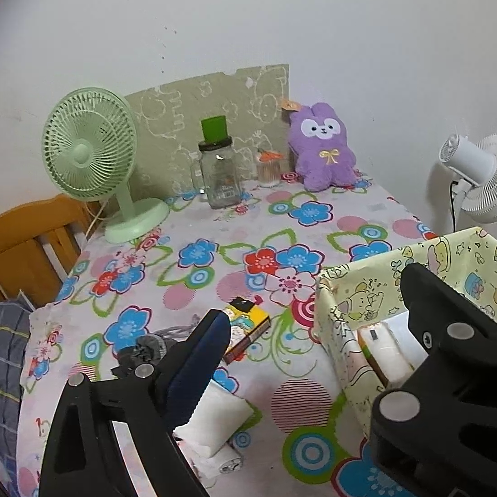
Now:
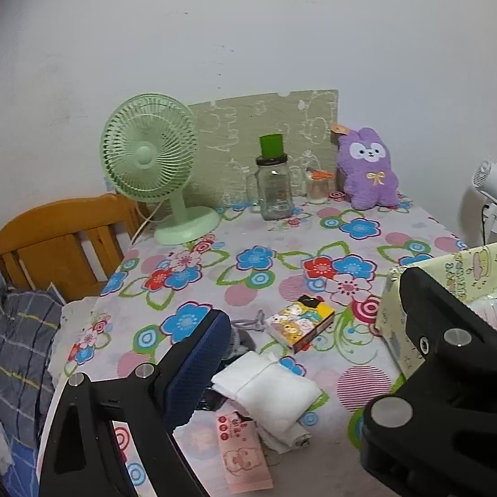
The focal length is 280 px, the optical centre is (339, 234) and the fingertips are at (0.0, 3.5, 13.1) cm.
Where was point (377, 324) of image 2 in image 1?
[314, 330]
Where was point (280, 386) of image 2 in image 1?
[212, 402]
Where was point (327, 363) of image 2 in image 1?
[261, 376]
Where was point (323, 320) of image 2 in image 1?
[255, 327]
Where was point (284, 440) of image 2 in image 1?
[214, 464]
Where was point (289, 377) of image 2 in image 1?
[222, 391]
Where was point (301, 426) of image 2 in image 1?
[232, 448]
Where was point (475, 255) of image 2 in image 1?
[430, 249]
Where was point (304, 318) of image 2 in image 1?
[235, 324]
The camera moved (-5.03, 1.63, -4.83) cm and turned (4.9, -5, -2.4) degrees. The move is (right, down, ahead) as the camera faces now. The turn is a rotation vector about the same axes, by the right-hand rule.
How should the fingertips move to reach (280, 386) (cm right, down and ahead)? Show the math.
In image 1: (212, 402)
Lens distortion: too large to triangulate
Depth ≈ 23.3 cm
Right of the camera ≈ -5.6 cm
Down from the camera ≈ 14.4 cm
Offset = (right, down, depth) − fingertips = (-5.6, 14.4, 23.3) − (0.0, 3.5, 13.1) = (-5.6, 10.9, 10.2) cm
Between the fingers? no
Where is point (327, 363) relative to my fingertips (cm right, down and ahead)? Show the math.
In image 1: (261, 376)
Lens distortion: too large to triangulate
Depth ≈ 29.1 cm
Right of the camera ≈ -1.4 cm
Down from the camera ≈ 14.5 cm
Offset = (right, down, depth) − fingertips = (-1.4, 14.5, 29.1) − (0.0, 3.5, 13.1) = (-1.4, 11.0, 16.0) cm
Between the fingers? no
